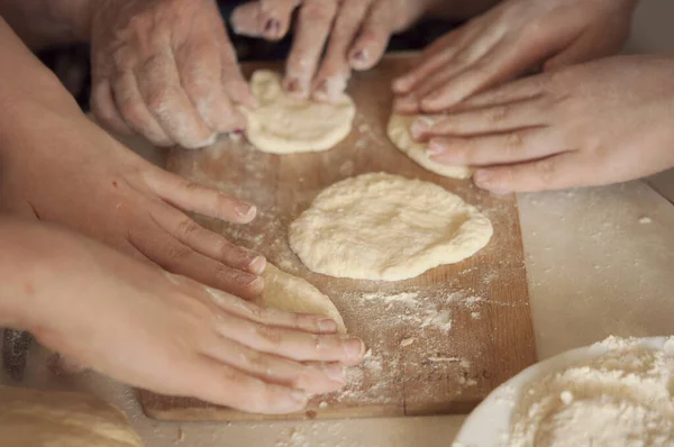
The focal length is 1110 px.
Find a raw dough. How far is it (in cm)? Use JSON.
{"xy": [386, 229], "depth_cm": 65.5}
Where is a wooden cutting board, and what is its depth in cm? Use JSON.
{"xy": [392, 319], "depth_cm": 61.4}
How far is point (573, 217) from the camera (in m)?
0.679
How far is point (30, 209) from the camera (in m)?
0.600
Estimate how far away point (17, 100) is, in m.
0.625
